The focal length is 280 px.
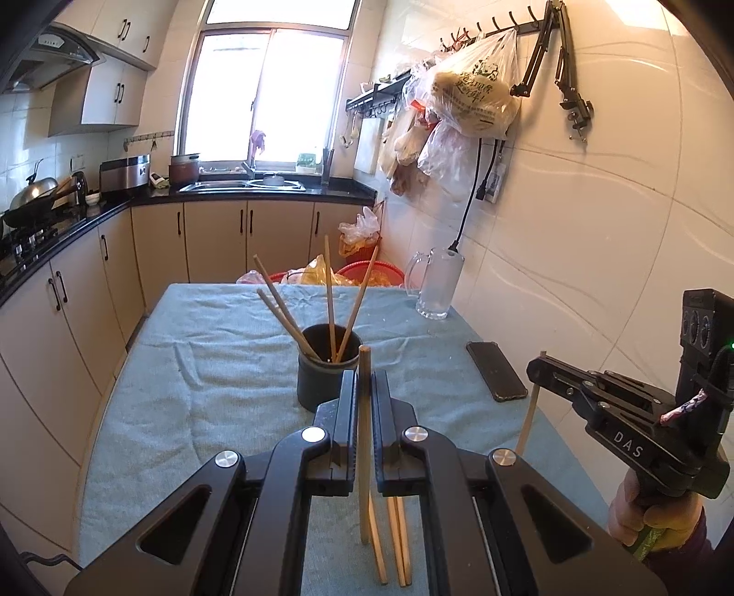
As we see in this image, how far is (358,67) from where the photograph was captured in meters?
1.49

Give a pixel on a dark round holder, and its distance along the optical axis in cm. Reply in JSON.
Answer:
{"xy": [326, 366], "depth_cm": 31.6}

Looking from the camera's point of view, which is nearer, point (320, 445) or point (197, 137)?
point (320, 445)

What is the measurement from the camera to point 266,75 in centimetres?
141.8

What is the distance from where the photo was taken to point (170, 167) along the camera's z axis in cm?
132.9

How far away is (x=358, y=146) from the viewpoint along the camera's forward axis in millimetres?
1660

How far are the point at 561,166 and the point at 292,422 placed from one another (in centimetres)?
71.4

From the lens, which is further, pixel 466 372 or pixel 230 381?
pixel 466 372

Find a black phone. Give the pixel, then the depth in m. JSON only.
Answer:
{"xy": [496, 377], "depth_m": 0.478}

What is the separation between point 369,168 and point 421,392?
4.846 feet

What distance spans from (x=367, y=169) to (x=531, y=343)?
1388mm

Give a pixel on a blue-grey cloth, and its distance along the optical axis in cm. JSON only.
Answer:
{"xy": [220, 358], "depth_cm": 40.9}

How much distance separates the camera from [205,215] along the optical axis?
4.206 feet

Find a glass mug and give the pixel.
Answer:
(436, 284)

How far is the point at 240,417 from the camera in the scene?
32.6 cm

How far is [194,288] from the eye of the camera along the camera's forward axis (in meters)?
0.56

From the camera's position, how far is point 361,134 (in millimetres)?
1619

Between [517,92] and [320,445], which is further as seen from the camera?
[517,92]

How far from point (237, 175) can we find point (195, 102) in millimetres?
734

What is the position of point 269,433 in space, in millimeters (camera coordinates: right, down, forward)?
(-121, 162, 317)

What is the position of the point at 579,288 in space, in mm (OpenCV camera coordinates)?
(440, -36, 457)
